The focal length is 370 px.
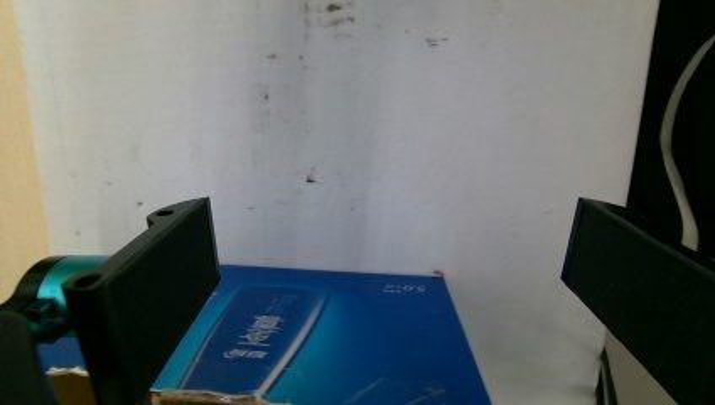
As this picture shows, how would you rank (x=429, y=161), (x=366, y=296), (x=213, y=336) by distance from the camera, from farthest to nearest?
(x=429, y=161)
(x=366, y=296)
(x=213, y=336)

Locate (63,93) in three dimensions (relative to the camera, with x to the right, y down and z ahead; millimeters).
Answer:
(-250, -93, 308)

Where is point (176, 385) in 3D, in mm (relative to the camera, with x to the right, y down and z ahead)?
(-85, 86, 170)

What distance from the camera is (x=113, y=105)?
307 millimetres

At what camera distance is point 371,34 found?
284mm

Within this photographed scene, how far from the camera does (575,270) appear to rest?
94 millimetres

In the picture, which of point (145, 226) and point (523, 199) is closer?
point (523, 199)

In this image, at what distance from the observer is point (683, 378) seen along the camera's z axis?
0.067 m

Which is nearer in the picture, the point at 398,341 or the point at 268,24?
the point at 398,341

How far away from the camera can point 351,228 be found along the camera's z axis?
1.029 feet

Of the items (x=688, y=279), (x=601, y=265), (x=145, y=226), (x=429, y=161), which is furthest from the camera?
(x=145, y=226)

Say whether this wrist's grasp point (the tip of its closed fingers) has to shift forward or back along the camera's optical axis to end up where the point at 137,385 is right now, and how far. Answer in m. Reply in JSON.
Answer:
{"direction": "back", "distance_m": 0.047}

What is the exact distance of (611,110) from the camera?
0.930 feet

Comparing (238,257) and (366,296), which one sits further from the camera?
(238,257)

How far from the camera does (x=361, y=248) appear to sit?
31.6 cm

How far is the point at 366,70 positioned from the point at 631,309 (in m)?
0.252

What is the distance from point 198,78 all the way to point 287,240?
153 millimetres

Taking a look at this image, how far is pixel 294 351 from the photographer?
20.1 cm

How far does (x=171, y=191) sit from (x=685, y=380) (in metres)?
0.339

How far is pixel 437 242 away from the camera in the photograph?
0.311 meters

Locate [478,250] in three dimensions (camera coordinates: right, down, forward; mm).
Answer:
(102, 41, 311)

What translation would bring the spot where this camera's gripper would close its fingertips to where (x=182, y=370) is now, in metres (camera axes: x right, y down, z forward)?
(-0.096, 0.076, 0.067)

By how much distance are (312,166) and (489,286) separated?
0.601 ft

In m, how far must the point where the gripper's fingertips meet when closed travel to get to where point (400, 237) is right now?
0.202

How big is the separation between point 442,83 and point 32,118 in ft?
1.148

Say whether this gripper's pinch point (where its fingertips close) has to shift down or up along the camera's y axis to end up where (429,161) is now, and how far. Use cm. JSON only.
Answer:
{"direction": "up", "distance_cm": 4.1}

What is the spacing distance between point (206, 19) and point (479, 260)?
298 millimetres
